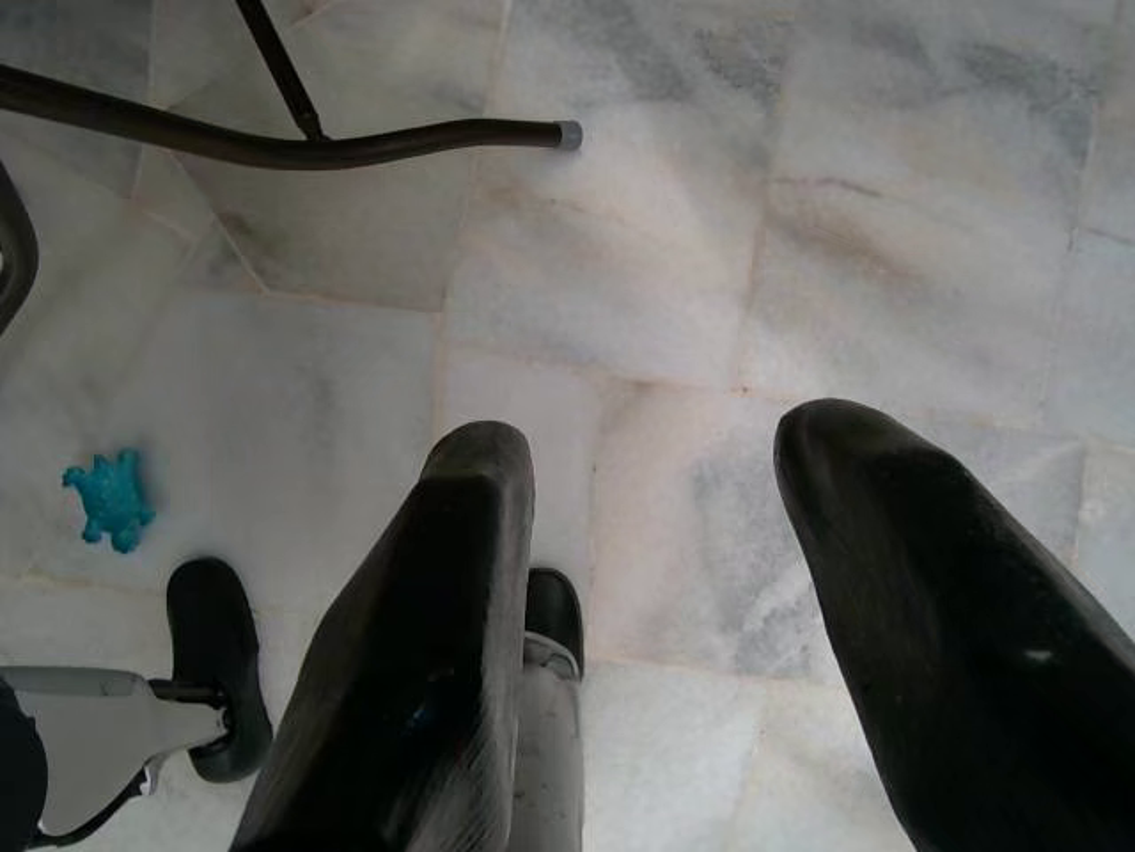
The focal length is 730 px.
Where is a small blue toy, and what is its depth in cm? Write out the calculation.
Location: (112, 496)
Edges: (97, 455), (123, 552)
Size in the image = √((123 − 97)² + (552 − 455)²) = 100 px
Actual size ≈ 9.1 cm
Depth = focal length × actual size / size in the image = 730 × 9.1 / 100 = 66.4 cm
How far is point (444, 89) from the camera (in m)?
0.678
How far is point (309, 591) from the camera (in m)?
0.649
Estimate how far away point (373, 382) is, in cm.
66.0
